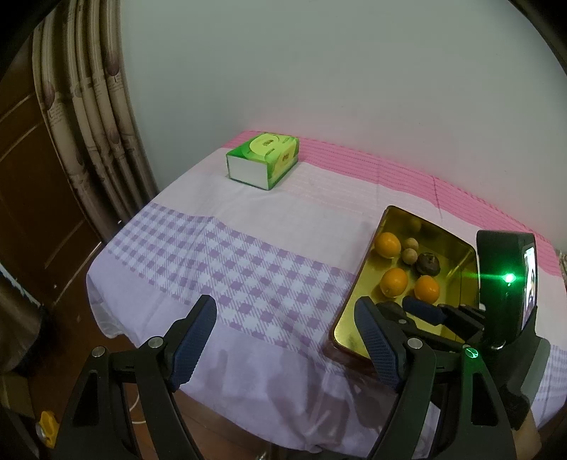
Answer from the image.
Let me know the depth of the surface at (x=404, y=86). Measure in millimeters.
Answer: 357 mm
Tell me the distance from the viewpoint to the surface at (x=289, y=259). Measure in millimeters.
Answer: 296 mm
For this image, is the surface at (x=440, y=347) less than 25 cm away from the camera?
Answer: Yes
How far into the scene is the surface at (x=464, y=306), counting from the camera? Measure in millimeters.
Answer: 156 mm
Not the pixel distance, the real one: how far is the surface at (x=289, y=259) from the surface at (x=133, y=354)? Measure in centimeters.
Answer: 24.3 cm
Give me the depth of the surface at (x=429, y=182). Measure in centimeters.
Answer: 45.0 cm
